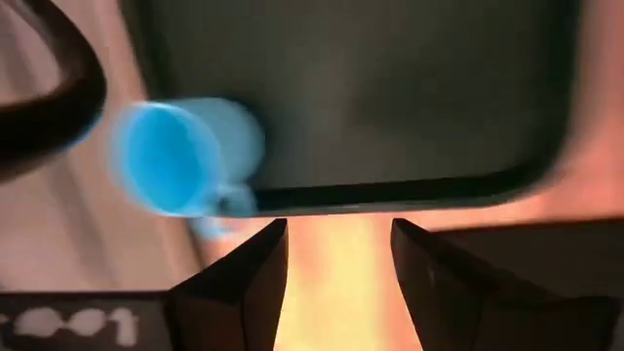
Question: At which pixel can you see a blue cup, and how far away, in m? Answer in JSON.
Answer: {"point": [180, 157], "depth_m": 0.27}

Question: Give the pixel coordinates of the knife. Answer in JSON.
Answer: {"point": null}

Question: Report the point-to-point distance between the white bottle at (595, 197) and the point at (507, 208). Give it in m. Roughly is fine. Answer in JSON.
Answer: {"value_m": null}

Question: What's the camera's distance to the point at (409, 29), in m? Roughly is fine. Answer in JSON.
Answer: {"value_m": 0.23}

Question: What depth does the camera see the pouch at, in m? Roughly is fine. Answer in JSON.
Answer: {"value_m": null}

